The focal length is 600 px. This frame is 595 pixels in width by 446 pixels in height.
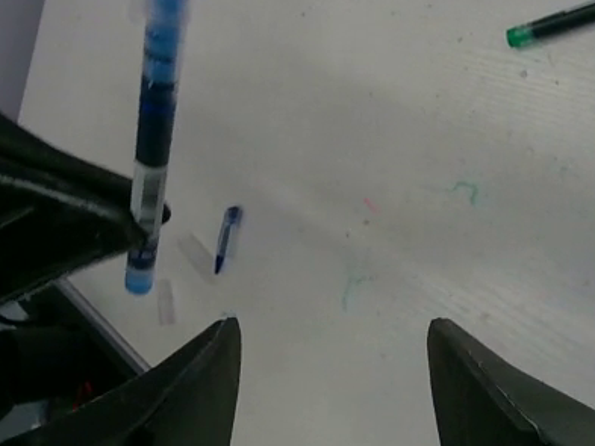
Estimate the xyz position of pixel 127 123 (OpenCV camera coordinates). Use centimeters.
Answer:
(-14.4, -8.5, 52.1)

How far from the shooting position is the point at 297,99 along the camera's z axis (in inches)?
15.15

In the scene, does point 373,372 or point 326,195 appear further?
point 326,195

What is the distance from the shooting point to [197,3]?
18.22 inches

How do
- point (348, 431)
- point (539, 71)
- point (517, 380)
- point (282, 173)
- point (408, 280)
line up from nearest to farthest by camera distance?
1. point (517, 380)
2. point (539, 71)
3. point (408, 280)
4. point (348, 431)
5. point (282, 173)

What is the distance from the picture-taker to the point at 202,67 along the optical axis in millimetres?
454

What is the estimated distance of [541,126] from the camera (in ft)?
0.902

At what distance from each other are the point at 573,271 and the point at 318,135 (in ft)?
0.570

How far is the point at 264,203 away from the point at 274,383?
118 mm

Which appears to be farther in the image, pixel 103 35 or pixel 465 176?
pixel 103 35

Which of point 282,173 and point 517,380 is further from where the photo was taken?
point 282,173

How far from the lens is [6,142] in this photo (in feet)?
0.652

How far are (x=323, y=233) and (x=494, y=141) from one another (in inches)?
4.70

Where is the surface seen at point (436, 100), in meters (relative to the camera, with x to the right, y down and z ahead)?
(0.074, -0.065, 0.314)

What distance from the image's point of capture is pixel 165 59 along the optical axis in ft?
0.495

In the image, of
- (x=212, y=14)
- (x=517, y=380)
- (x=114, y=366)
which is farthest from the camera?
(x=114, y=366)

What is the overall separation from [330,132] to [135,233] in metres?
0.199

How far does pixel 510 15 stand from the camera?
0.944 feet

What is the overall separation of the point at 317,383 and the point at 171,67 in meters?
0.253

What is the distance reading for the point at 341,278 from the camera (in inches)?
13.87

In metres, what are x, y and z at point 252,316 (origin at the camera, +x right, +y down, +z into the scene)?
(-0.030, 0.063, 0.403)

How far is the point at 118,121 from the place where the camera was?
53.1cm

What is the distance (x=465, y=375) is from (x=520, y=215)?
196 mm
